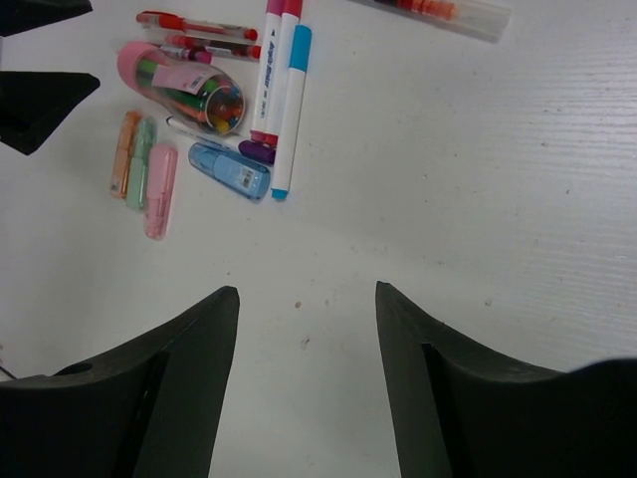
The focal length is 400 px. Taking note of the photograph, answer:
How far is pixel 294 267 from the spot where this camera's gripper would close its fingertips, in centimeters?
14.0

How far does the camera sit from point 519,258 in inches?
8.40

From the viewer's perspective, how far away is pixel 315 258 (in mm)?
279

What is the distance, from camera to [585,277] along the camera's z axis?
19.8 centimetres

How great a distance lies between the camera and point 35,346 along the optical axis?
491mm

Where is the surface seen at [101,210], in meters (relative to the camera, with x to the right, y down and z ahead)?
(-0.232, -0.033, 0.413)

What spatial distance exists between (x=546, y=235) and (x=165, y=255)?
30.5 cm

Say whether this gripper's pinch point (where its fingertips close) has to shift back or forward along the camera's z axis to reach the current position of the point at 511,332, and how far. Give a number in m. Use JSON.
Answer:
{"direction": "forward", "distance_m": 0.066}

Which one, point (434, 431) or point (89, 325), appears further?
point (89, 325)

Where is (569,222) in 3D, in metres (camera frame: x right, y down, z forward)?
(0.129, -0.010, 0.201)

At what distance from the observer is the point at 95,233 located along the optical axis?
0.419 metres

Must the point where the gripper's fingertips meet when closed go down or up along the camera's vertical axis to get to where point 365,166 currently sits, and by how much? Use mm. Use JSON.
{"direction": "up", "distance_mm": 69}

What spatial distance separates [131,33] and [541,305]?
424 mm

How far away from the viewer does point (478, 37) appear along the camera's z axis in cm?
22.2

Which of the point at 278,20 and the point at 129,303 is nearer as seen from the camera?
the point at 278,20

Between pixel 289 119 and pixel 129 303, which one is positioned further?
pixel 129 303

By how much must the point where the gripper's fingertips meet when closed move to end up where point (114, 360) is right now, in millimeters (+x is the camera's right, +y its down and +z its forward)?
(-37, 5, -70)

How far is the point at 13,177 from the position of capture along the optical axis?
51.5cm

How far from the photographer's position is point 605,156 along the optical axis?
19.3 centimetres

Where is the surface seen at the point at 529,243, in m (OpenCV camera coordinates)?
(0.113, 0.001, 0.211)

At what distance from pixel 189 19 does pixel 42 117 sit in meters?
0.149

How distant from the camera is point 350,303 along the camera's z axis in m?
0.265

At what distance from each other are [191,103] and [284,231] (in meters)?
0.113

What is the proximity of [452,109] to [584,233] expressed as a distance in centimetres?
9.9

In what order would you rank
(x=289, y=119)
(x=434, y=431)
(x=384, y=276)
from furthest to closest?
(x=289, y=119), (x=384, y=276), (x=434, y=431)

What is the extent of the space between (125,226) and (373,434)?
0.989ft

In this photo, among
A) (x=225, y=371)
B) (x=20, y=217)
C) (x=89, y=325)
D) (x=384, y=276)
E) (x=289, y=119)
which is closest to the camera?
(x=225, y=371)
